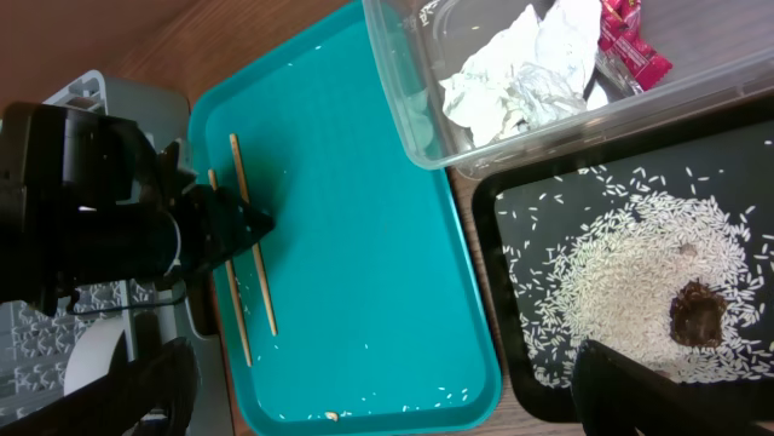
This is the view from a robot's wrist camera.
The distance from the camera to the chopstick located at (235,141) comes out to 46.8 centimetres.
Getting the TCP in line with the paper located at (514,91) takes 9.7 centimetres to the right and 3.4 centimetres up.
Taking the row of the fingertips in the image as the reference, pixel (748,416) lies below it.
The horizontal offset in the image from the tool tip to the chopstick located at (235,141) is 18.0 centimetres to the left.
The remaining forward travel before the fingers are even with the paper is 23.6 centimetres.
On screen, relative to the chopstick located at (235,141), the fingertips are lower.
